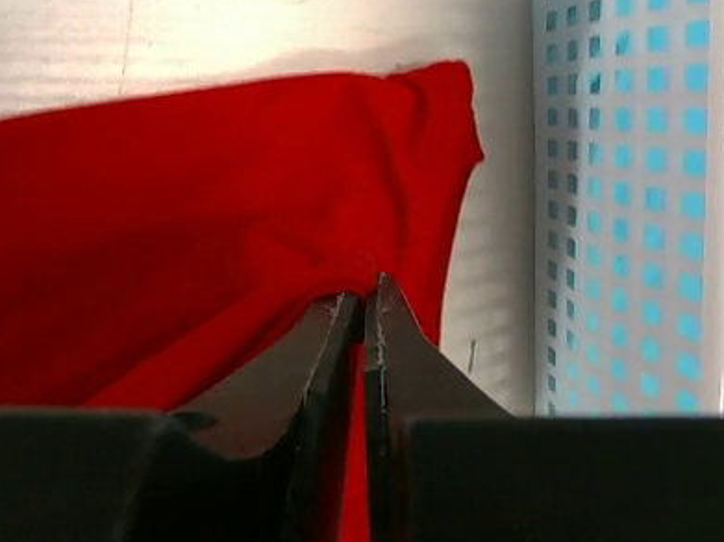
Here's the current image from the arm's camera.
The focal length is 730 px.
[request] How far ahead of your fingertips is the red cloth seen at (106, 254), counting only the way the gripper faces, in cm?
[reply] 2.6
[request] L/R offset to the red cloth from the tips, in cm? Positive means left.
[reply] 6.7
